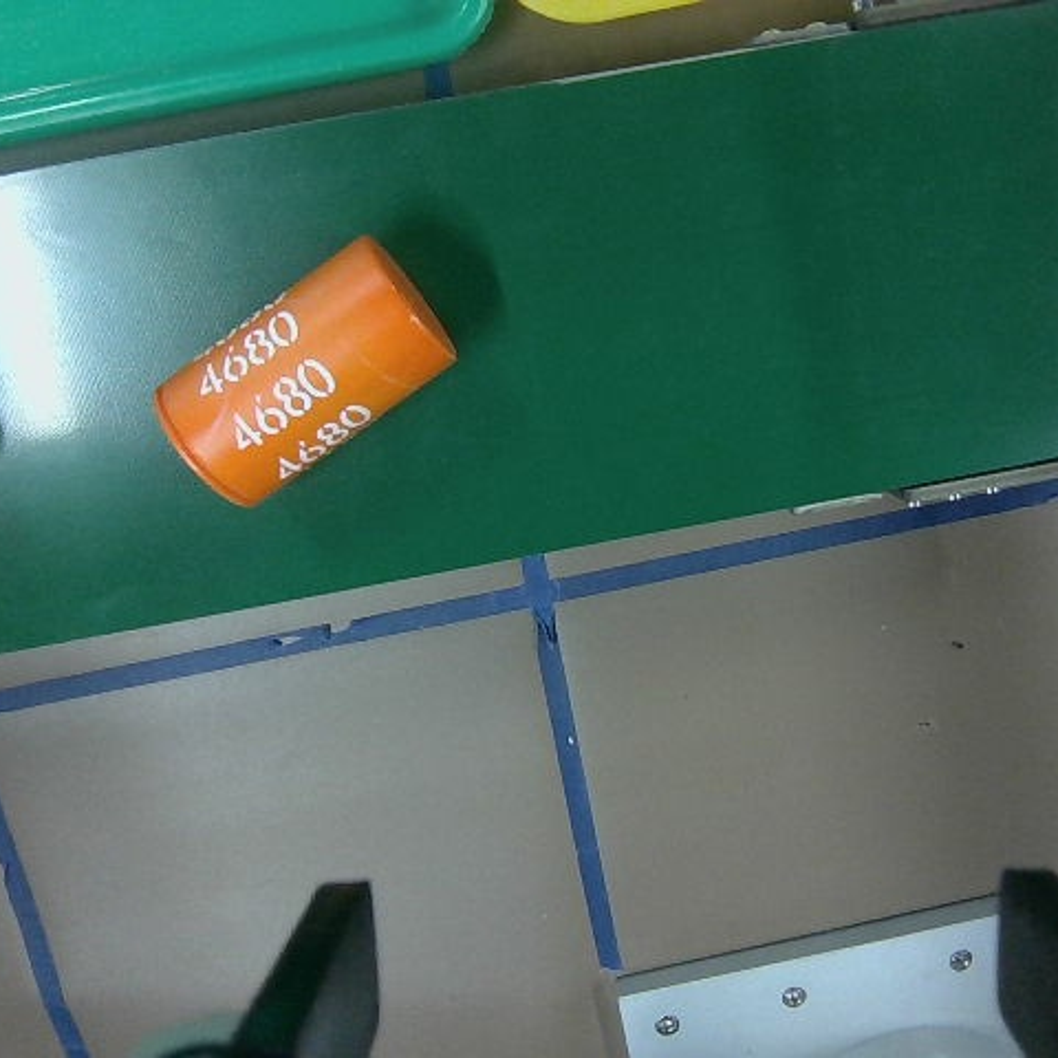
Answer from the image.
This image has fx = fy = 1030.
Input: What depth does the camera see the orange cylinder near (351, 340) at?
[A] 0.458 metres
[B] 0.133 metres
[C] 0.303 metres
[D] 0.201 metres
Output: [C]
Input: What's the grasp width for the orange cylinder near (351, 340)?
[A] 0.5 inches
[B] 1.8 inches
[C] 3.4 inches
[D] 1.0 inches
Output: [B]
